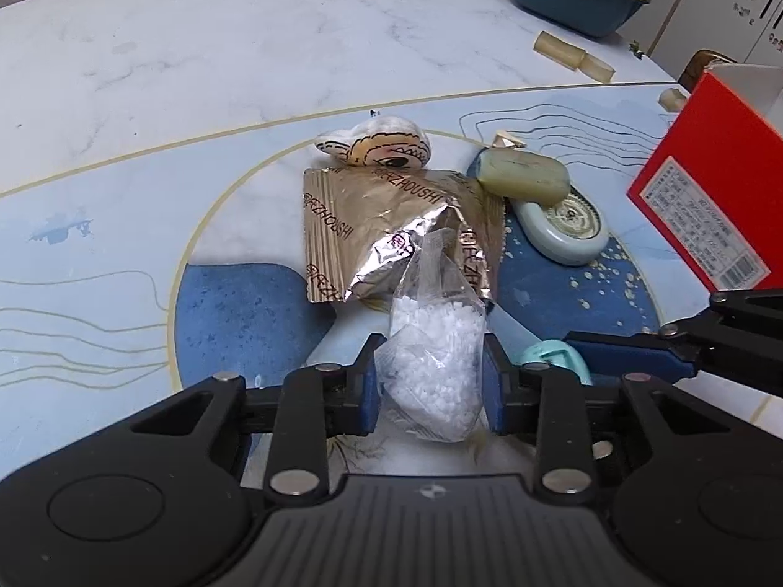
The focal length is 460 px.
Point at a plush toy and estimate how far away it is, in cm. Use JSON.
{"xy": [378, 141], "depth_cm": 21.6}
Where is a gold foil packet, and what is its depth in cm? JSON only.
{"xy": [387, 231], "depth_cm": 18.7}
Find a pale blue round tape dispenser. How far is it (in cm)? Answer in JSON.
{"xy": [567, 225], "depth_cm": 24.8}
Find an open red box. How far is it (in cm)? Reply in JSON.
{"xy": [765, 194], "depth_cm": 21.8}
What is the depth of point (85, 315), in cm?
15.8
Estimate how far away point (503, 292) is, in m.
0.23
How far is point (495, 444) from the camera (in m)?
0.17
